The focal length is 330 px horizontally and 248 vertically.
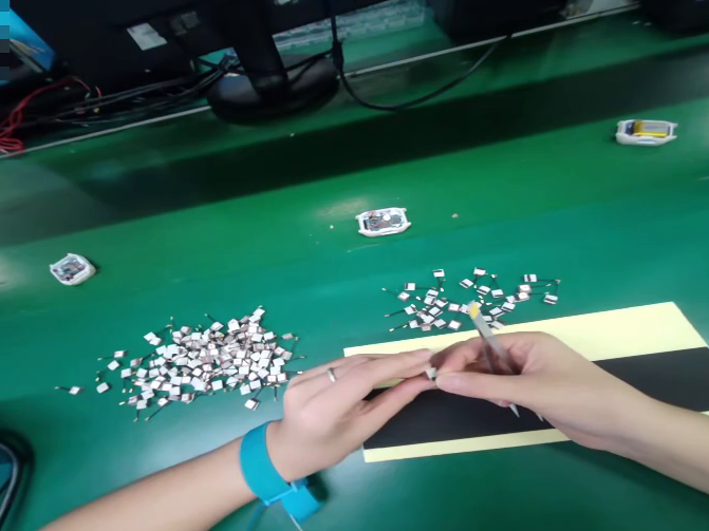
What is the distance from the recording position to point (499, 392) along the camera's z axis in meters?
0.17

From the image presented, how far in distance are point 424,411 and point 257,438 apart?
0.401 ft

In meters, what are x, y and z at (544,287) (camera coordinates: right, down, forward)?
(0.160, 0.026, 0.276)

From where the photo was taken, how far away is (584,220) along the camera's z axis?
0.32 meters

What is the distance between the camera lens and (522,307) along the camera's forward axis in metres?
0.27

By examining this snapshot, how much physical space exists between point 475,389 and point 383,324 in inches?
4.53

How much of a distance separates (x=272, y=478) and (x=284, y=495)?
16 millimetres

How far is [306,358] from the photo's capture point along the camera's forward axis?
0.878 feet

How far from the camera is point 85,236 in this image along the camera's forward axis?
42.5 centimetres

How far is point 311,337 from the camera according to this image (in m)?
0.28

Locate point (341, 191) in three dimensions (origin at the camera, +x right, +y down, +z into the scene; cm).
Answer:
(-1.4, -10.9, 39.6)

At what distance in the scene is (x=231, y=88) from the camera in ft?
1.72

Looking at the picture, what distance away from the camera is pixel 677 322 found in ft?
0.81

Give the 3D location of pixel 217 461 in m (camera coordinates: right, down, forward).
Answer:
(-0.090, 0.172, 0.195)

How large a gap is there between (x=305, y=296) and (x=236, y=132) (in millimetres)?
409

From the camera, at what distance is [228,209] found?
0.41 m
